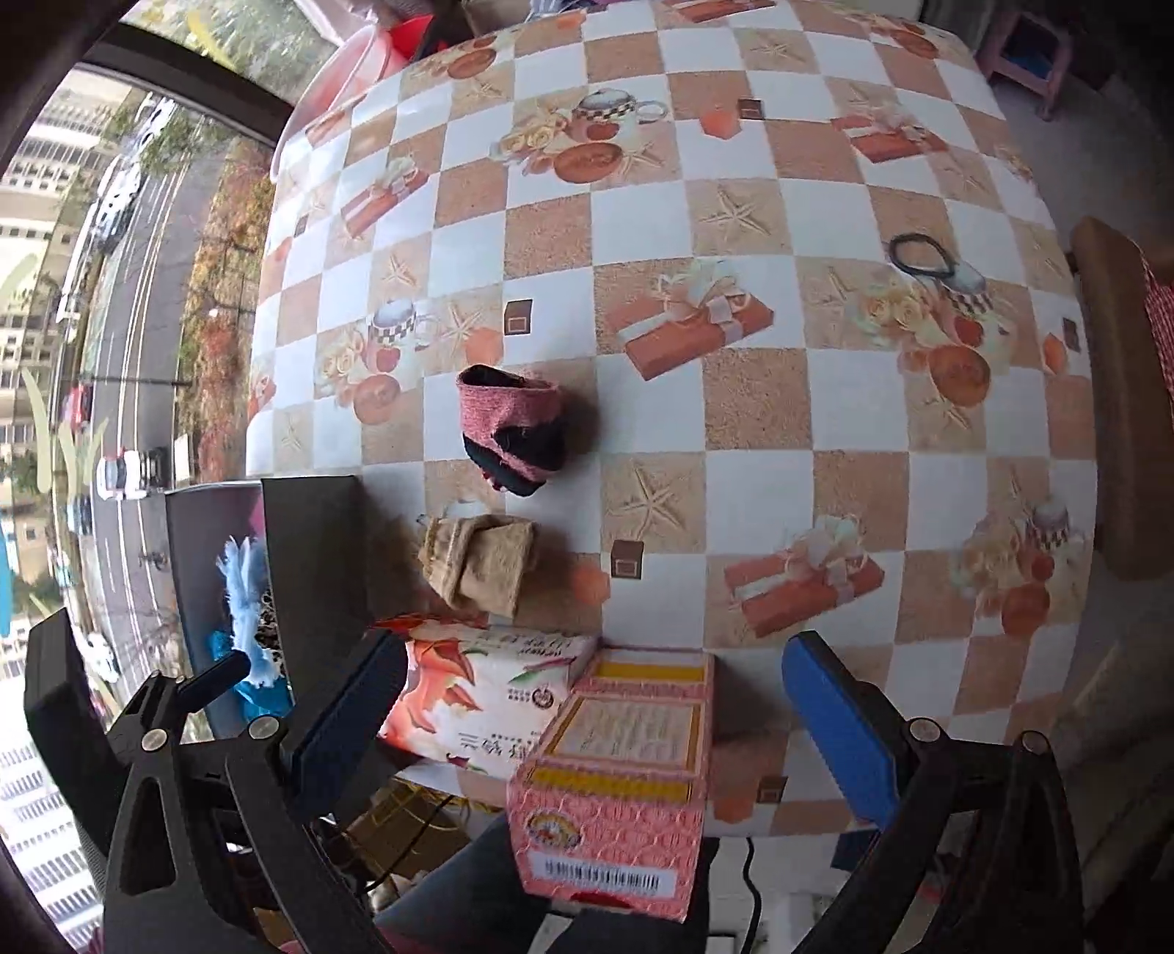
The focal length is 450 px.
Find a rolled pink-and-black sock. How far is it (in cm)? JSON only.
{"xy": [514, 426], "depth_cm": 24.6}
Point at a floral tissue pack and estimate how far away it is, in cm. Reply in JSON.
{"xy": [485, 698], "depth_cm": 24.4}
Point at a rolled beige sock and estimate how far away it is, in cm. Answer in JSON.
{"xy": [481, 562], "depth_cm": 27.1}
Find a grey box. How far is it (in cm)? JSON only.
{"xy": [312, 558], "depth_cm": 28.6}
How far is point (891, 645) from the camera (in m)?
0.239
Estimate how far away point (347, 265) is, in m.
0.326
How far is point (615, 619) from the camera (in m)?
0.287
